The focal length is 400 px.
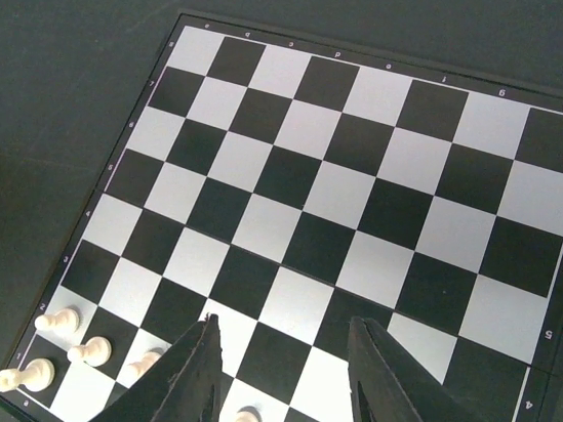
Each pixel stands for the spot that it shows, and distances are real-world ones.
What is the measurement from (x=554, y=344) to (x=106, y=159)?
27.0cm

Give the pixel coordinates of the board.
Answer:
(359, 151)

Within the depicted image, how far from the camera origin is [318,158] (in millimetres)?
230

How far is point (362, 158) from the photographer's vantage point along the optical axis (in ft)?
0.739

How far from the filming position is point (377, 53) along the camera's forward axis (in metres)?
0.239

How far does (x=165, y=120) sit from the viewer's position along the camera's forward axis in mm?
259

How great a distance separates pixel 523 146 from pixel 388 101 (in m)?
0.074

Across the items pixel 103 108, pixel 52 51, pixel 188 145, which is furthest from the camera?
pixel 52 51

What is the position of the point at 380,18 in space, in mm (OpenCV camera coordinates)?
(65, -126, 260)

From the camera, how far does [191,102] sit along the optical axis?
25.7cm

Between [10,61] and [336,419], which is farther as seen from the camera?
[10,61]

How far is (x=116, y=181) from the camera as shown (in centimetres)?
25.5

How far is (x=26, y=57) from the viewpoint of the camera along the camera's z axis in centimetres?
32.0

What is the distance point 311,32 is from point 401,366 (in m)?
0.249

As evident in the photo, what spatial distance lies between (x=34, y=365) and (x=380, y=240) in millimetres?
209

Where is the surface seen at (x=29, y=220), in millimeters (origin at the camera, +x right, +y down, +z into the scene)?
(-180, 7, 281)

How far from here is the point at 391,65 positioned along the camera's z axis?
0.235 metres
